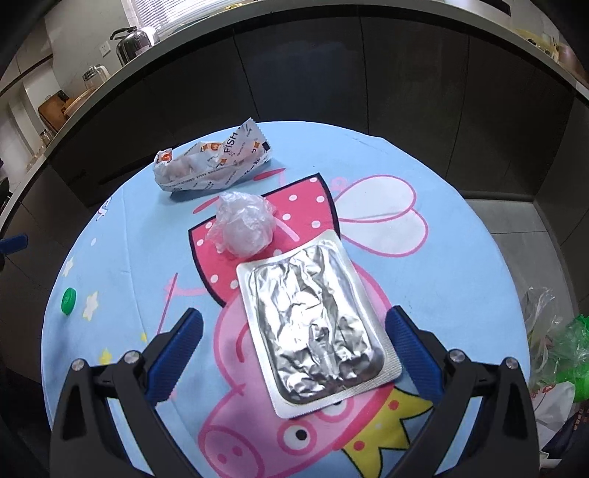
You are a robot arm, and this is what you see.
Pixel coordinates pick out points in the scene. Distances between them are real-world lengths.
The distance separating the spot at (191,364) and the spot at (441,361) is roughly 5.4 inches.
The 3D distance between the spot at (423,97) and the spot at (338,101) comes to 10.6 inches.
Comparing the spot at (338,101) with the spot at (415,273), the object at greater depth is the spot at (338,101).
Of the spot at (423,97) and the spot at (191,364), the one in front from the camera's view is the spot at (191,364).
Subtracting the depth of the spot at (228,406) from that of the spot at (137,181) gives 7.1 inches.
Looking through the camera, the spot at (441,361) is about 2.4 inches away.
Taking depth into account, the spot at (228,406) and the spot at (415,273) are 5.4 inches apart.
